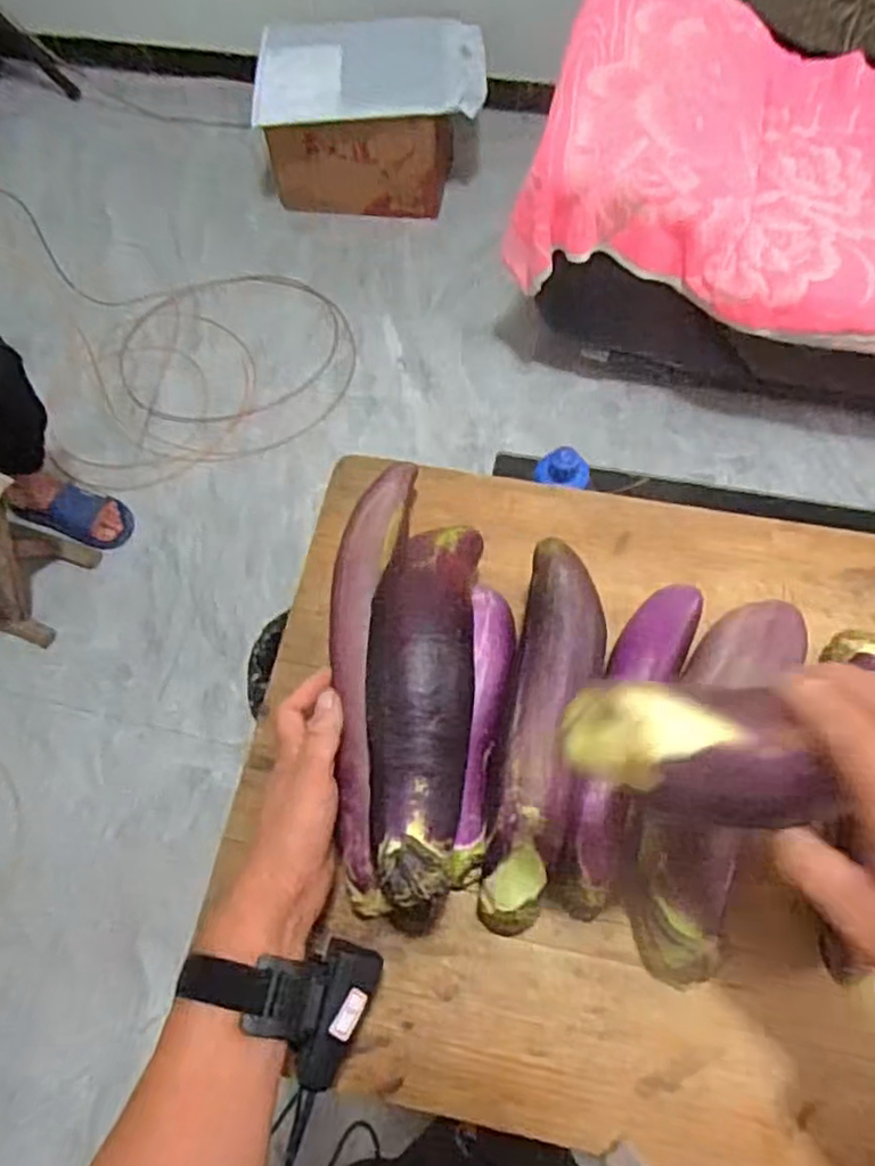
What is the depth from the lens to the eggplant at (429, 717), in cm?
46.2
